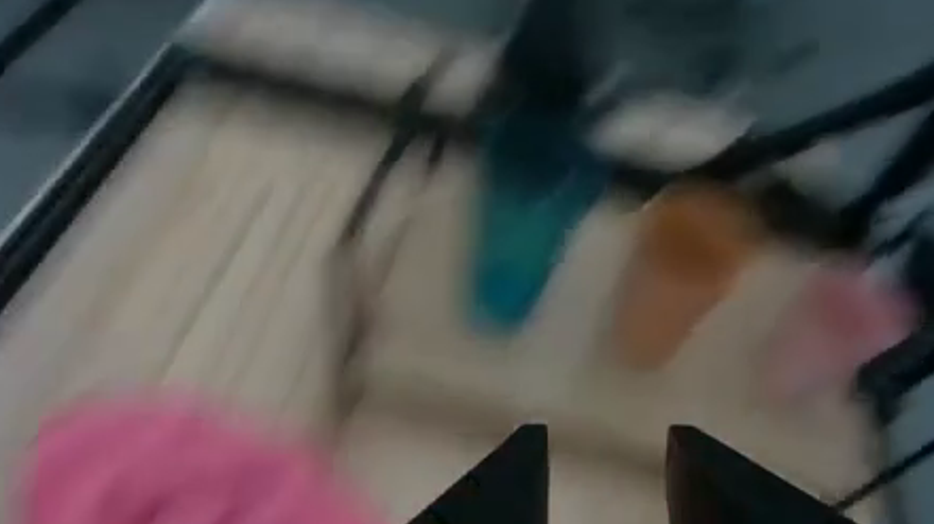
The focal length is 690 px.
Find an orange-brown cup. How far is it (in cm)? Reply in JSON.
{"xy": [697, 232], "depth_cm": 49.2}
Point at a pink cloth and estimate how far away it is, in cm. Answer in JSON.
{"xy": [173, 501], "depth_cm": 43.6}
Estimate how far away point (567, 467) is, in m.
0.543
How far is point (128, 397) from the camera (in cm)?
48.2
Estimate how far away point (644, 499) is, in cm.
54.5
